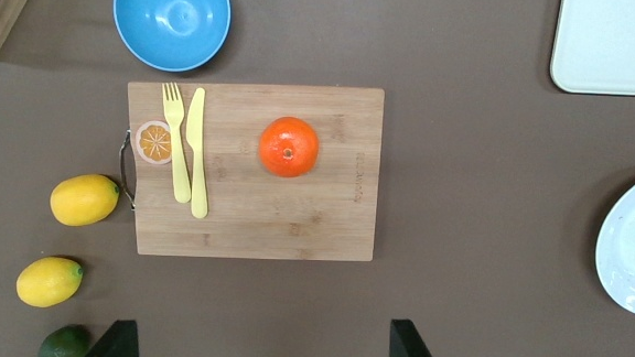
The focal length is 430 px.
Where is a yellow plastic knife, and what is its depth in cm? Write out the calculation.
Position in the image: (194, 123)
Opposite edges: (195, 93), (198, 217)
Apparent span = √((198 - 195)² + (217 - 93)²) = 124 px
Physical span ≈ 16.6 cm
Distance = focal length · physical span / apparent span = 430 · 16.6 / 124 = 57.6 cm
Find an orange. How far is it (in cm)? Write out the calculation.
Position in the image: (290, 140)
Opposite edges: (259, 147), (318, 147)
Apparent span = 318 - 259 = 59 px
Physical span ≈ 7.0 cm
Distance = focal length · physical span / apparent span = 430 · 7.0 / 59 = 51.0 cm
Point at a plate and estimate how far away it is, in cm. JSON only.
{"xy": [617, 253], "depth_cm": 59.4}
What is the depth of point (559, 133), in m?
0.571
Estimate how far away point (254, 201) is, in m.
0.579
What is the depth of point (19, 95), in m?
0.558
